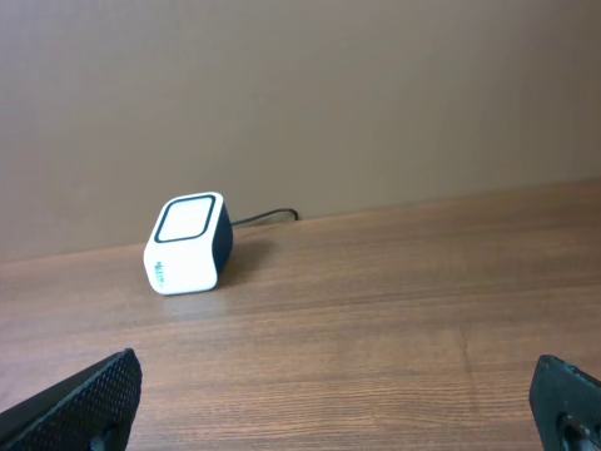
The distance from the camera to point column 222, row 277 is 21 inches.
The real-world distance between point column 231, row 198 and point column 40, row 29 is approximately 13 inches.
Point column 231, row 198 is at a depth of 26 inches.
Looking at point column 210, row 350 and point column 291, row 118, the camera sits closer to point column 210, row 350.
